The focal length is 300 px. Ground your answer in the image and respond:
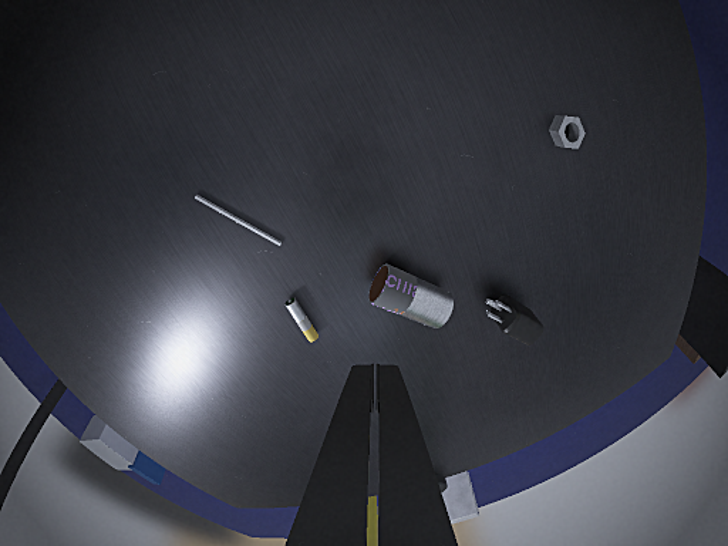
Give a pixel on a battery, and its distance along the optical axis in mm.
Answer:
(410, 296), 220 mm

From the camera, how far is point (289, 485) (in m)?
0.455

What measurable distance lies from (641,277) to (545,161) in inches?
9.31

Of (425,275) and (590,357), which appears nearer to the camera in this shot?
(425,275)

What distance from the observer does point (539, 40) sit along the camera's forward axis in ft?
0.504

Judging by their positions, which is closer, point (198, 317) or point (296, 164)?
point (296, 164)

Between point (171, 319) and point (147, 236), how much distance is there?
3.53 inches

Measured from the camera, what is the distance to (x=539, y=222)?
22.8 centimetres

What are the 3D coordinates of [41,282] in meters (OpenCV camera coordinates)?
(-0.417, 0.012, 0.228)

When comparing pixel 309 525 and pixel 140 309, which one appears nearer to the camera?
pixel 309 525

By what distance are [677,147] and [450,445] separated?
512mm

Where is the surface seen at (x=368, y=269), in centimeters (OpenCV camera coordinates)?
(0.4, -0.3, 24.3)

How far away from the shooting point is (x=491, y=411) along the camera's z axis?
0.358 meters

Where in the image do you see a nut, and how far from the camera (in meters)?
(573, 131), 0.183 meters

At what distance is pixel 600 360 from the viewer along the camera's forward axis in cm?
33.3

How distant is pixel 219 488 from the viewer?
484mm

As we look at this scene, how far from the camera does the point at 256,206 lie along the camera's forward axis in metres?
0.212

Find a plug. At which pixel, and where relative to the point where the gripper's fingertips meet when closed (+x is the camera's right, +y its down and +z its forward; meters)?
(515, 319), offset (0.124, 0.002, 0.120)

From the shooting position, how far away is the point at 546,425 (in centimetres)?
40.6

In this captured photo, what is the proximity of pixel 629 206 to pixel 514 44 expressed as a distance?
203mm
